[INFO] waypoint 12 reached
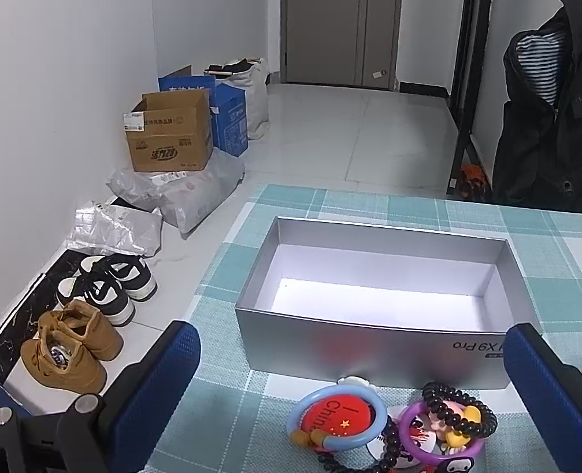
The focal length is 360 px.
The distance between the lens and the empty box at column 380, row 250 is 0.27 meters.
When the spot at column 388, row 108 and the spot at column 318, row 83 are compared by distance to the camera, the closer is the spot at column 388, row 108.
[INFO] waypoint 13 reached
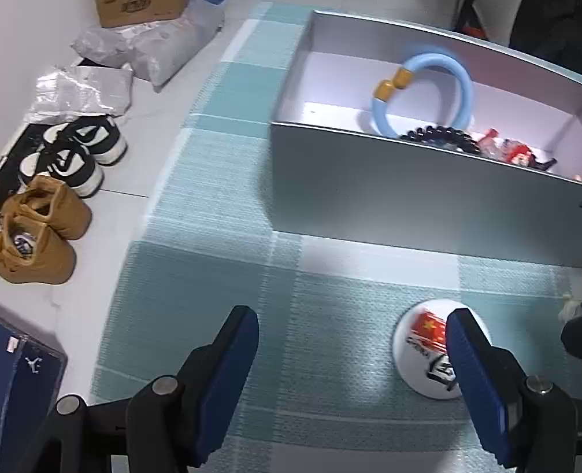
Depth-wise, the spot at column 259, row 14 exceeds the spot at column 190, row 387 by 0.20 meters.
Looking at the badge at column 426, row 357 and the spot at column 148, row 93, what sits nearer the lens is the badge at column 426, row 357.
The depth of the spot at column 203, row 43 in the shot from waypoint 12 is 1.51 meters.
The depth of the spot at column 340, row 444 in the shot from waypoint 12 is 0.16 meters.
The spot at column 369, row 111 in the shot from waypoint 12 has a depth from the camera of 1.98 meters.
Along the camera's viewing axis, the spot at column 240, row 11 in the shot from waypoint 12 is 1.80 meters out.
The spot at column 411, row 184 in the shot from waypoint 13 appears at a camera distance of 0.12 meters.
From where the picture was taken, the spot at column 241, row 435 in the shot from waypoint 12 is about 0.20 meters away.
